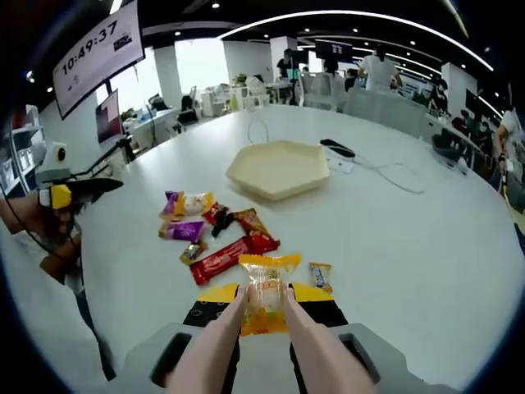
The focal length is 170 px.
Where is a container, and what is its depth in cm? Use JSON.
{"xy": [279, 168], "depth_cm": 37.8}
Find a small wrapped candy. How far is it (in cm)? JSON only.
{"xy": [321, 275], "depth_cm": 19.2}
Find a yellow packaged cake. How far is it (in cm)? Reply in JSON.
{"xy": [266, 289], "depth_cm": 10.8}
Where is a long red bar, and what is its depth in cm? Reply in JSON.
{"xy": [230, 254], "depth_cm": 21.6}
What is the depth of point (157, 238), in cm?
25.8
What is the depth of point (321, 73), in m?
1.509
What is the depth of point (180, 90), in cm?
366.1
